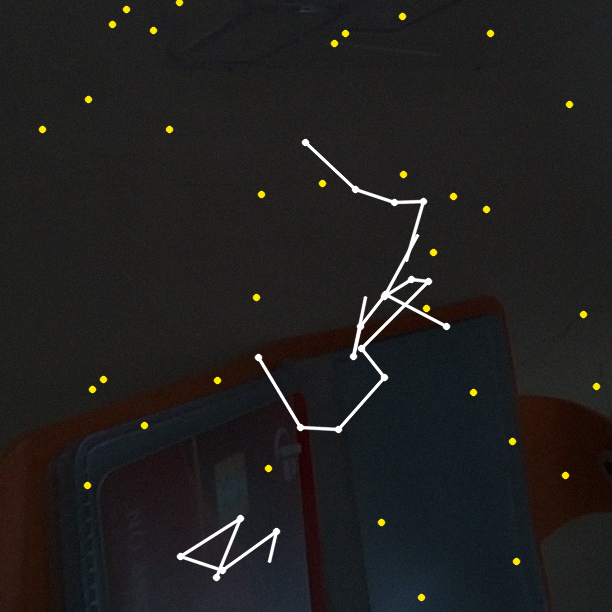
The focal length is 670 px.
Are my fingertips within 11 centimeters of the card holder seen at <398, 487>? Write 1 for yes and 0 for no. 1
